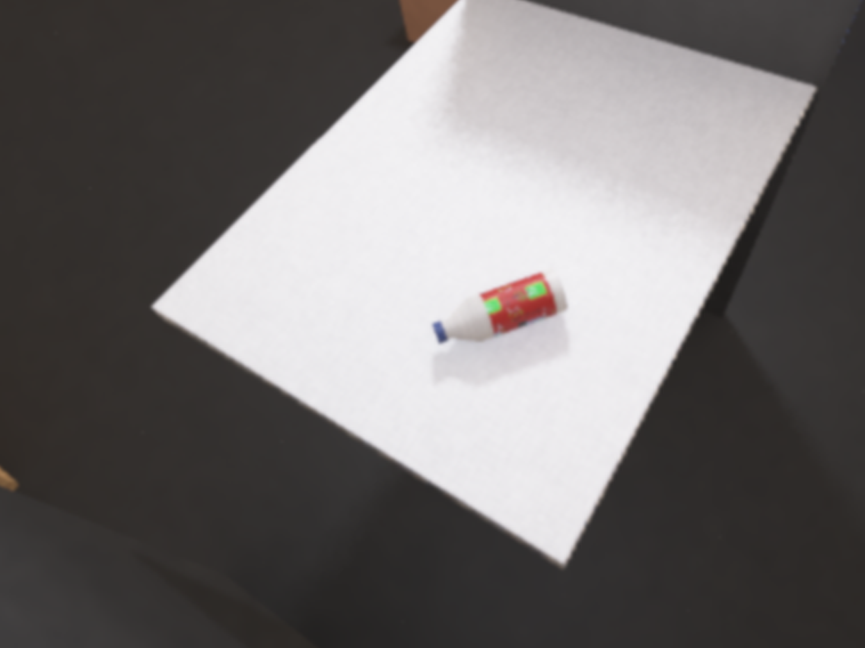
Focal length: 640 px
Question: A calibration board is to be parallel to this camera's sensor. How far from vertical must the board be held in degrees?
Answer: 58°

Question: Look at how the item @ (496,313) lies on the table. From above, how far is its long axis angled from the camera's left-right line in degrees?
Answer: 18°

